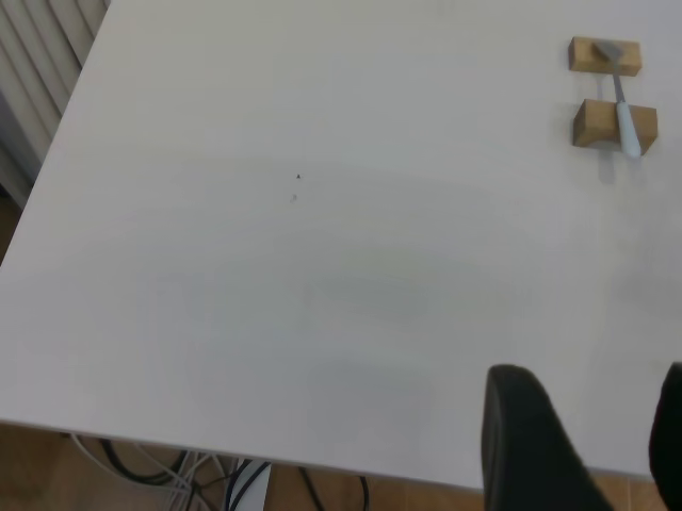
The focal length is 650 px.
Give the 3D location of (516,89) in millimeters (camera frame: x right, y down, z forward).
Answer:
(153, -158, 597)

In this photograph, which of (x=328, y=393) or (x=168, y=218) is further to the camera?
(x=168, y=218)

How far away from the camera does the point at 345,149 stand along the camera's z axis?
22.32 inches

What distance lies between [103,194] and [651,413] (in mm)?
454

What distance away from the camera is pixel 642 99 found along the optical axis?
1.942ft

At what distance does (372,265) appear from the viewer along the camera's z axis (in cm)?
51.5

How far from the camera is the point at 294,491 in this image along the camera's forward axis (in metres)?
1.304

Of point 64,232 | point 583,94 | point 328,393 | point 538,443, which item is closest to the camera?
point 538,443

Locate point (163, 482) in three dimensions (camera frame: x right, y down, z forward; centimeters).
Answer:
(-37.1, 44.4, 132.6)

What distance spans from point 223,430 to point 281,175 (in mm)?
218

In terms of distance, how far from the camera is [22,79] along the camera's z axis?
0.644 metres

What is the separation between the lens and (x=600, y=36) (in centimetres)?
62.6

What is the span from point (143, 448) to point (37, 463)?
21.4 centimetres

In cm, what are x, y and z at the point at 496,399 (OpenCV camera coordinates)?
(2.5, 2.3, 11.0)

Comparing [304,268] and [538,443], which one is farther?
[304,268]

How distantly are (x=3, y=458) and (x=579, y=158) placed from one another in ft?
4.259

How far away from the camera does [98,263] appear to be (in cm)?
51.7

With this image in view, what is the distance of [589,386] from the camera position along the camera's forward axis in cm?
47.0

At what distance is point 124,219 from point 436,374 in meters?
0.279

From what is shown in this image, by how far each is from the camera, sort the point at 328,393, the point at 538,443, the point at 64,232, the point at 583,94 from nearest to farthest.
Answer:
1. the point at 538,443
2. the point at 328,393
3. the point at 64,232
4. the point at 583,94

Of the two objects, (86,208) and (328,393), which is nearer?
(328,393)

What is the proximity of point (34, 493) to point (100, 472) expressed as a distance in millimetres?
133

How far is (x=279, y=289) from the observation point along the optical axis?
0.506m
